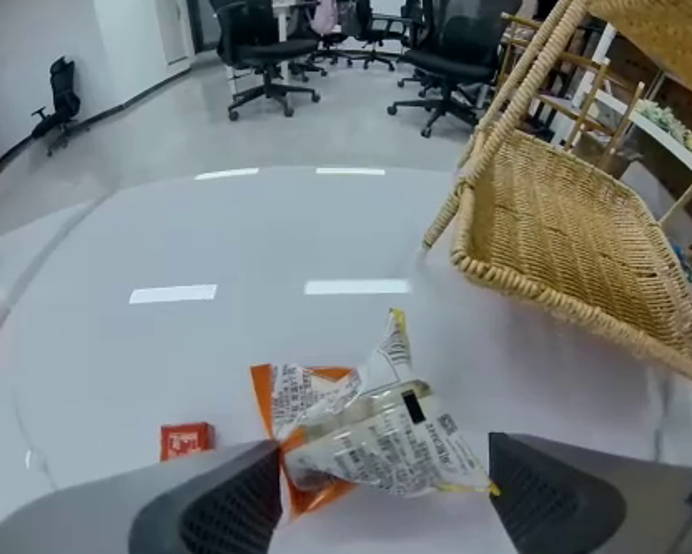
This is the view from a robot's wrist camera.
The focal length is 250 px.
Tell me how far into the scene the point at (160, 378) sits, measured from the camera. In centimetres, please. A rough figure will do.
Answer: Estimated at 12 cm.
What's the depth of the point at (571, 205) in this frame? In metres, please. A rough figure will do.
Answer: Roughly 0.20 m.
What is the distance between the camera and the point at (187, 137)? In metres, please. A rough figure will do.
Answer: Estimated at 1.46 m.
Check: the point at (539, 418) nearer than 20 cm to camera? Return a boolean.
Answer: True
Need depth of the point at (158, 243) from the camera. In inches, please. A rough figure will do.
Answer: Somewhere near 7 in.
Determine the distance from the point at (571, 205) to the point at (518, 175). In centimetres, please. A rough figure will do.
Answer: Somewhere around 7 cm.
